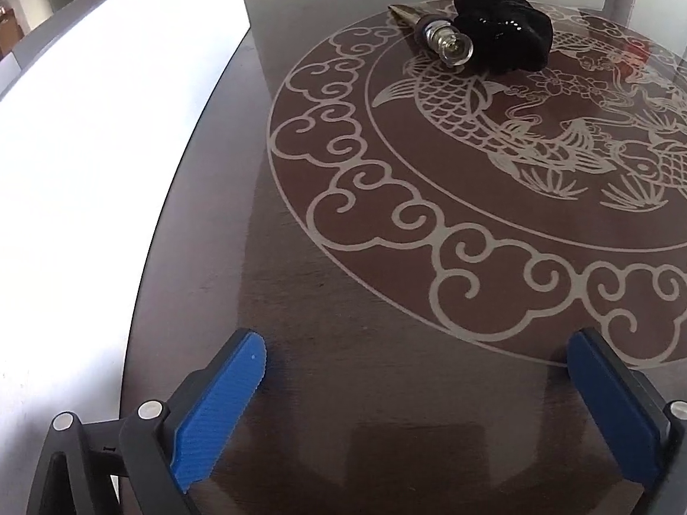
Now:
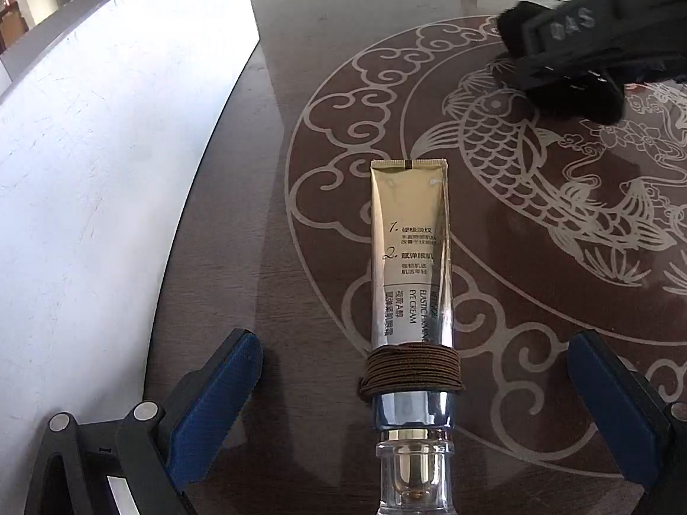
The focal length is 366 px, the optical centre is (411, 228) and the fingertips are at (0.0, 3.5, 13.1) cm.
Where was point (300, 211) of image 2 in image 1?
[277, 148]
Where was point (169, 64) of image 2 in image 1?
[162, 57]
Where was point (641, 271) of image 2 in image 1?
[577, 188]
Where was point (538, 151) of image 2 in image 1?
[484, 98]
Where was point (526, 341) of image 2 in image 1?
[462, 237]
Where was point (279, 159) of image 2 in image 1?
[263, 115]
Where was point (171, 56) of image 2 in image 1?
[164, 50]
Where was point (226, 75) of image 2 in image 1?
[220, 55]
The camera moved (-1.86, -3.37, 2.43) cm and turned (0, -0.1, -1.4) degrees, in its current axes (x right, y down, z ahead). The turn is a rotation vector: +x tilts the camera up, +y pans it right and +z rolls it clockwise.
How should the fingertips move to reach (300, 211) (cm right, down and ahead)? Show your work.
Same point in image 1: (277, 148)
Lens distortion: too large to triangulate
Estimated depth: about 14.6 cm
Right of the camera: about -4.6 cm
Down from the camera: about -0.7 cm
Offset = (right, down, depth) - fingertips = (-4.6, -0.7, 14.6) - (0.0, 3.5, 13.1) = (-4.6, -4.2, 1.5) cm
Between the fingers? no
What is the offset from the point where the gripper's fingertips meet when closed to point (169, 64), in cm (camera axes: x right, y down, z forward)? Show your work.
Same point in image 1: (162, 57)
Lens distortion: too large to triangulate
Estimated depth: about 12.7 cm
Right of the camera: about -11.0 cm
Down from the camera: about -7.5 cm
Offset = (right, down, depth) - fingertips = (-11.0, -7.5, 12.7) - (0.0, 3.5, 13.1) = (-11.0, -11.0, -0.4) cm
Between the fingers? no
